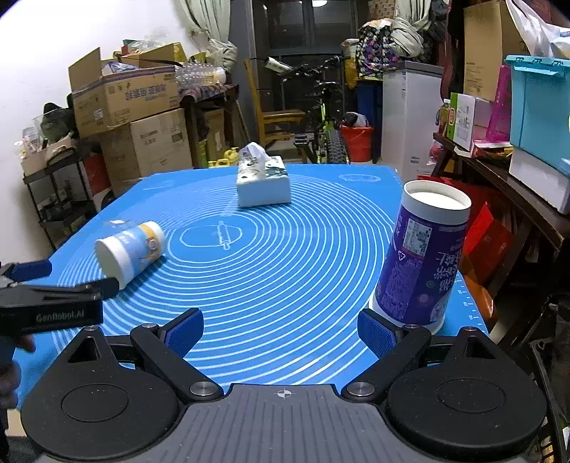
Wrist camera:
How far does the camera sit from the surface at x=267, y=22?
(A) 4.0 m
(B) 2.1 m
B
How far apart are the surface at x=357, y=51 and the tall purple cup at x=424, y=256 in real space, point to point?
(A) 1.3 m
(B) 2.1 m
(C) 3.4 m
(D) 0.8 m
B
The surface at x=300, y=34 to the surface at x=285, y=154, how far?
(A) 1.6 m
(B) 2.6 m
A
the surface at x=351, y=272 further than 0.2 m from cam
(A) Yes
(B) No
A
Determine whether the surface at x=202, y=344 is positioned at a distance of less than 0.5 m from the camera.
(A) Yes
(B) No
A
